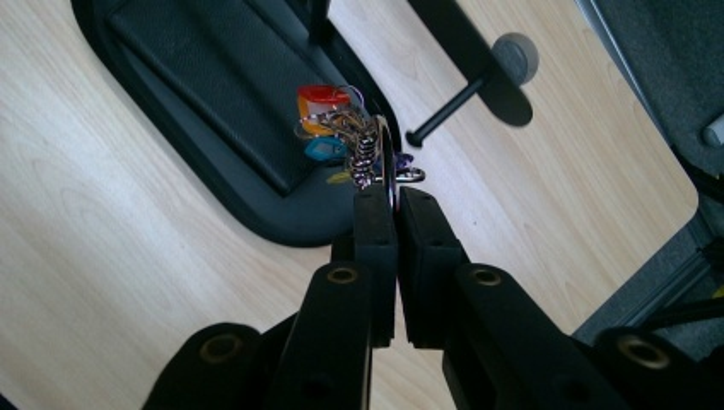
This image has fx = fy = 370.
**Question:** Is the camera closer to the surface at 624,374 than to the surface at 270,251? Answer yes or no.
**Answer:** yes

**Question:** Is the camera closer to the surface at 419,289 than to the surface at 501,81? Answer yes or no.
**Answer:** yes

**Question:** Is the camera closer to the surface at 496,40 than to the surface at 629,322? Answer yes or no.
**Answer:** yes

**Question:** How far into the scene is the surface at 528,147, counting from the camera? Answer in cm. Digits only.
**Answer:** 35.1

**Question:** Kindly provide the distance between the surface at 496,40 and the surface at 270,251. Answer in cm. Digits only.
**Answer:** 27.8

